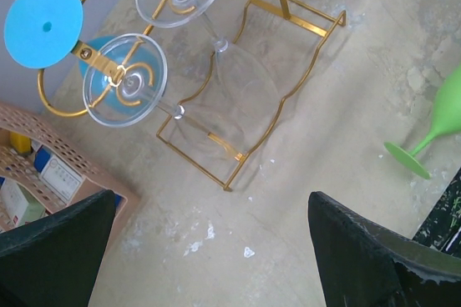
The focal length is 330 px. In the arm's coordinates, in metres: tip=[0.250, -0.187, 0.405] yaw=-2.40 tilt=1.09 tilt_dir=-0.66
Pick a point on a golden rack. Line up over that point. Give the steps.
Golden rack: at (83, 51)
Spot straight below the gripper: (294, 215)
Gap right in the picture ≈ -0.126 m
Gap up in the picture ≈ 0.120 m
Picture right, in the arm's axes = (cos(yaw), sin(yaw)) = (cos(-2.40), sin(-2.40)) = (-0.737, -0.675)
Picture up, in the arm's axes = (-sin(yaw), cos(yaw)) = (0.675, -0.737)
Move = gap right * picture right + gap up * picture up = -0.126 * (-0.737, -0.675) + 0.120 * (0.675, -0.737) = (0.174, -0.003) m
Target = tip + move = (0.250, -0.187) + (0.174, -0.003) = (0.424, -0.190) m
Length of the move = sqrt(0.174^2 + (-0.003)^2) = 0.174 m
Lined up before the move (within 0.02 m)? 0.174 >= 0.02, so no
